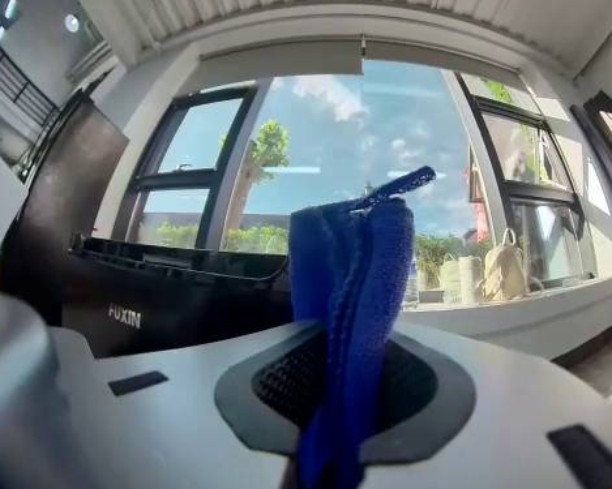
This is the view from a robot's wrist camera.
- Hey, which is nearer the camera, pixel (188, 121) or pixel (298, 148)? Answer in a sentence.
- Of pixel (188, 121) and pixel (298, 148), the shallower in depth is pixel (298, 148).
- What's the as-the-crow-flies distance from pixel (413, 114) to pixel (215, 149)? Answer in a sentence.
- A string stretched from pixel (413, 114) to pixel (215, 149) would measure 1480mm.
- What's the distance from my viewpoint to pixel (531, 231)? Answer in a sentence.
- The range from the camera to pixel (531, 231) is 890mm.
- Calculate the distance from pixel (298, 148) to pixel (531, 231). Answer in a sentence.
- In the real scene, pixel (298, 148) and pixel (531, 231) are separated by 1864mm, point to point.
- does pixel (215, 149) exceed 3000mm in distance from the camera
- no
- How far does the camera sit from pixel (413, 114)? Answer in a sentence.
- From where the picture was taken, pixel (413, 114) is about 1120mm away.
- Along the viewing direction, how far away is pixel (500, 138)? Answer in a sentence.
- Pixel (500, 138) sits 961mm from the camera.
- From the camera's point of view, is pixel (398, 142) more than 760mm away?
- yes
